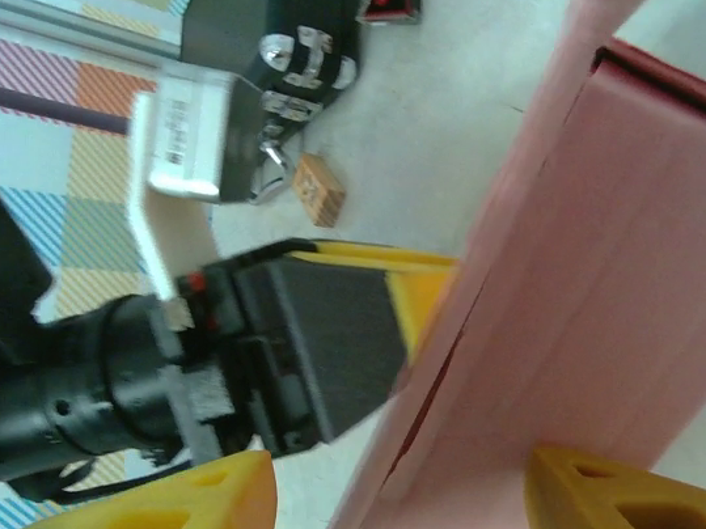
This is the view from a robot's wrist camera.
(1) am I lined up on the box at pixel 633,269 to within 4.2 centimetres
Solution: nope
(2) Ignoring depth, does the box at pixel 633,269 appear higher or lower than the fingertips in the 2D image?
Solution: higher
